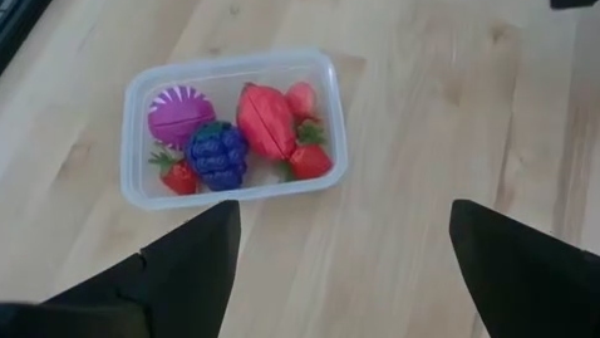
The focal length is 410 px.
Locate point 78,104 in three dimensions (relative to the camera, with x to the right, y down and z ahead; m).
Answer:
(-0.215, -0.062, 0.396)

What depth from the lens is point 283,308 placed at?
323mm

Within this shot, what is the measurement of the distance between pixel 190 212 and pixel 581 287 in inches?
12.75

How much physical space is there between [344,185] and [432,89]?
12.5cm

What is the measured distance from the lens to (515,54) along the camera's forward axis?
0.380m

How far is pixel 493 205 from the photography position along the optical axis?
336mm

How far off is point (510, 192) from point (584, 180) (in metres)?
0.065

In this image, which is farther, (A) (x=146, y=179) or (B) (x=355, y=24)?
(B) (x=355, y=24)

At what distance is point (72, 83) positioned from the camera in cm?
40.5

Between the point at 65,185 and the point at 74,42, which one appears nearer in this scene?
the point at 65,185

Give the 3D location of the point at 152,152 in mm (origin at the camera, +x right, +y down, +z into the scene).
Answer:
(-124, -14, 344)

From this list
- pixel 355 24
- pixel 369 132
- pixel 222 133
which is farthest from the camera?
pixel 355 24

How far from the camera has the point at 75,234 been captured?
355 mm

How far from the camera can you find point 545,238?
0.080 m

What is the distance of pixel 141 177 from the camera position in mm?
325

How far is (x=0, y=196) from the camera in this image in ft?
1.218

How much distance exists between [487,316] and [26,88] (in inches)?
18.12

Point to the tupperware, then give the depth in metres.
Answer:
[146, 109], 0.340 metres
